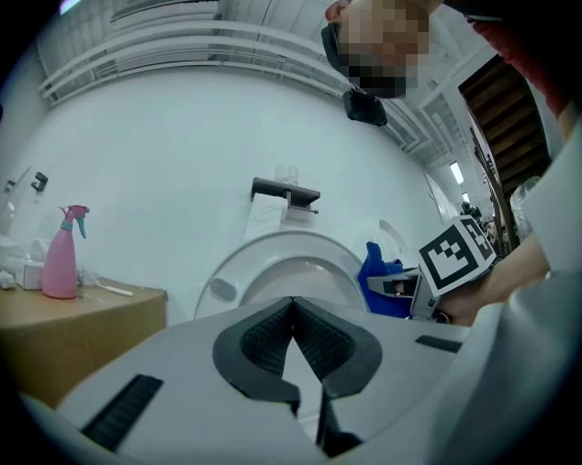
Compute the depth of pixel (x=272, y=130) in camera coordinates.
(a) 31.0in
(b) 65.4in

(a)

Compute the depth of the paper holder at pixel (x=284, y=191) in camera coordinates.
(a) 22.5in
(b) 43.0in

(a)

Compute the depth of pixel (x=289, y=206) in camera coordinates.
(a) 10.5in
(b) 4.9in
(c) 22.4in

(c)

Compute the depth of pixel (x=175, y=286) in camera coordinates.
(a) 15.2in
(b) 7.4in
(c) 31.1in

(a)

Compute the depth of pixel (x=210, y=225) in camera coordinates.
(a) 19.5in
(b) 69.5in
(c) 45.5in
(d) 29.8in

(a)

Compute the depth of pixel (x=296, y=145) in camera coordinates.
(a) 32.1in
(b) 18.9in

(a)

